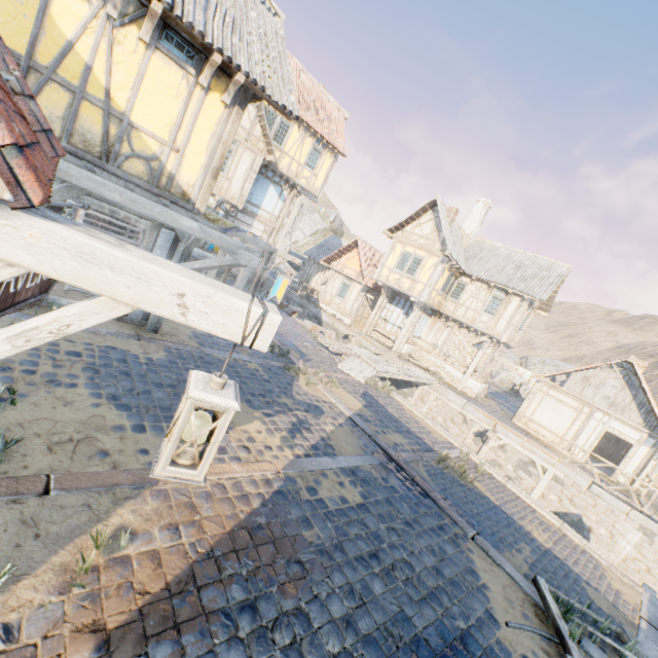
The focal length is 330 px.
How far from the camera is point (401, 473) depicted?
711 centimetres

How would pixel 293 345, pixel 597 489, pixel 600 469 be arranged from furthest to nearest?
pixel 600 469 > pixel 597 489 > pixel 293 345

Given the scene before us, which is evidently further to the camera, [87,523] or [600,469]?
[600,469]

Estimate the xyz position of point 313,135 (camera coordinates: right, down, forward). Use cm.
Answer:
(-94, -1145, 1944)

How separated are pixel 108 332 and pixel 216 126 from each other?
16.1 ft

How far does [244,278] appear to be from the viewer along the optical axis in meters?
11.9

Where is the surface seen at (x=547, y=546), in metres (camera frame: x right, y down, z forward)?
(4.78, 4.75, 7.19)

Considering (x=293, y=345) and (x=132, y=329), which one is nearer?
(x=132, y=329)

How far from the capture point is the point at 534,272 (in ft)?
67.9

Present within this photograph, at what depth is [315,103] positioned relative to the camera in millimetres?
19922

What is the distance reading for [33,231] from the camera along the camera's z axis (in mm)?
1184

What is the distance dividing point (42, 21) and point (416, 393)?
19482 mm

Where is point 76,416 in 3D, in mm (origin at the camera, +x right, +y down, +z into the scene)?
(-3338, 1163, 4352)

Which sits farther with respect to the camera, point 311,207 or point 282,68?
point 311,207

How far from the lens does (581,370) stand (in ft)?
59.3

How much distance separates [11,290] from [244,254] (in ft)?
11.4

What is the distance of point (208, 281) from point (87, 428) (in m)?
4.02

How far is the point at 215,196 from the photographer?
1752 cm

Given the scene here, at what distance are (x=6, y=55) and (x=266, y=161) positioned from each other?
17.6 metres

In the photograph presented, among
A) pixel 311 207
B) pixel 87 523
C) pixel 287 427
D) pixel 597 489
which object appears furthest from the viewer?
pixel 311 207

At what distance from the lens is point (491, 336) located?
20.8m

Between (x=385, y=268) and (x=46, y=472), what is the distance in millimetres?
20810

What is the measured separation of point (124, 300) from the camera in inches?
52.8
